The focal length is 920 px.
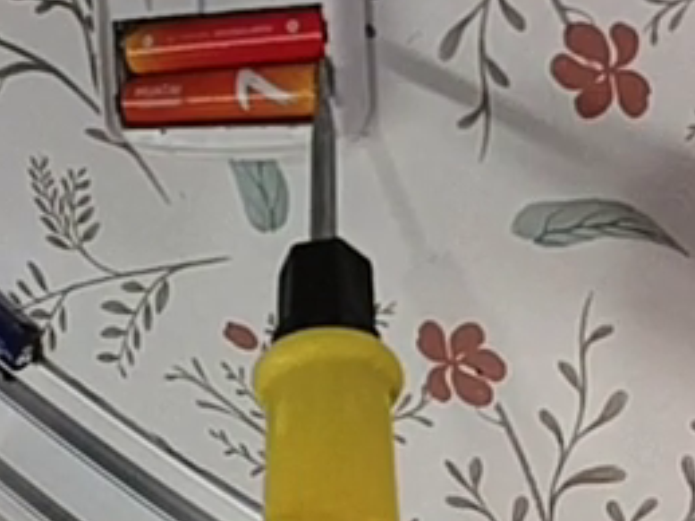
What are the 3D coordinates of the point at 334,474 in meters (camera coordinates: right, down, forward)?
(-0.001, 0.023, 0.097)

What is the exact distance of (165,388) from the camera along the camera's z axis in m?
0.211

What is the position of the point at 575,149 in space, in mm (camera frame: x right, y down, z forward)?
(41, -19, 160)

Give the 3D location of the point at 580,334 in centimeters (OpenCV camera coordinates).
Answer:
(4.3, 1.4, 16.8)

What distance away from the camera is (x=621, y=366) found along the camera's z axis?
0.544 feet

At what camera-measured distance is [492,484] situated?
0.183 m

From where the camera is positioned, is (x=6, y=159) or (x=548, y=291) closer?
(x=548, y=291)

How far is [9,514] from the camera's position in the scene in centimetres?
24.6

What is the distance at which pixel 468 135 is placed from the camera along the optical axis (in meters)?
0.167

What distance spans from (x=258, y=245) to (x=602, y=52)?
0.265 feet

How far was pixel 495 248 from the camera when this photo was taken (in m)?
0.171

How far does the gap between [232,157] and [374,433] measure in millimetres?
97

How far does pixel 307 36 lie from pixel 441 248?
0.047 metres

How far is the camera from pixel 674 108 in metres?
0.151

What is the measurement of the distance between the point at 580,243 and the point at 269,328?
0.227 feet

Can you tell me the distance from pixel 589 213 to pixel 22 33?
13.7cm

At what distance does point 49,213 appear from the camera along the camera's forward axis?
0.214m

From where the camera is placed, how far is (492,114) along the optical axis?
165 millimetres

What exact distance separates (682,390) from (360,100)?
0.081m

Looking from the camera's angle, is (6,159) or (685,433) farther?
(6,159)
